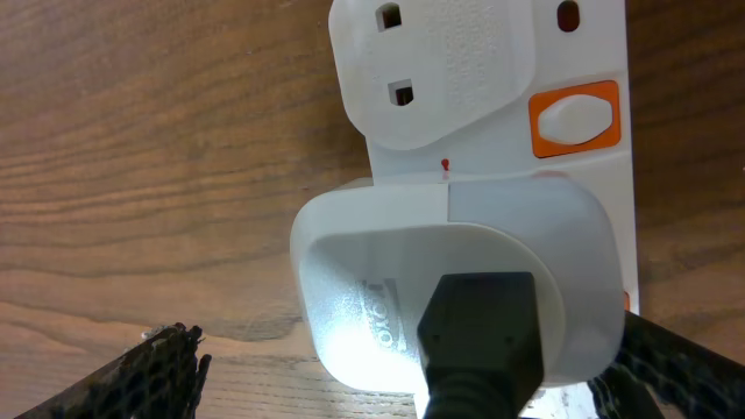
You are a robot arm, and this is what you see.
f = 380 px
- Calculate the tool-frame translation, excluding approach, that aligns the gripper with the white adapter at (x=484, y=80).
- right: 2.7 cm / up: 6.2 cm
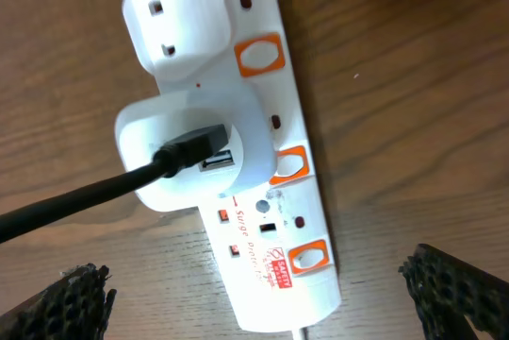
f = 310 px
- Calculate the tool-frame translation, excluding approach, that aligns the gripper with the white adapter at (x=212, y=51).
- left: 1.5 cm / up: 6.2 cm
